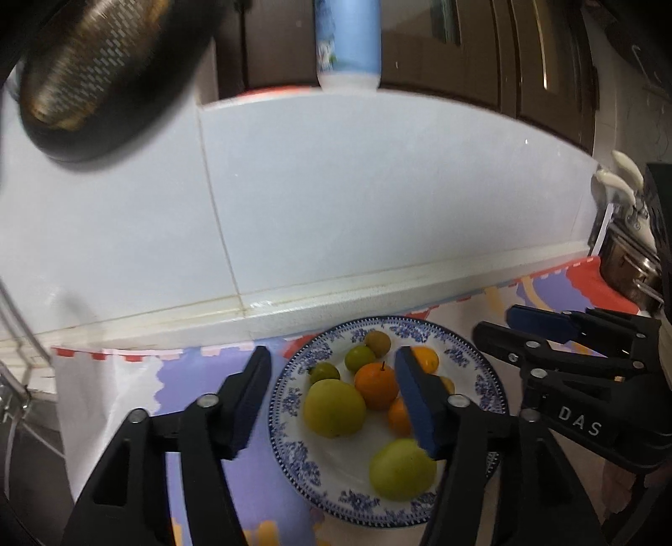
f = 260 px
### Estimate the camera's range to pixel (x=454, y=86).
226 millimeters.

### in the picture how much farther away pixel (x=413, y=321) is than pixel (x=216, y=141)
That's about 115 millimeters.

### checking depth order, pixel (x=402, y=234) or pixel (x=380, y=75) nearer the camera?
Pixel (x=380, y=75) sits closer.

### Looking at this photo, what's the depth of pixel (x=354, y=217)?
236 millimeters or so.

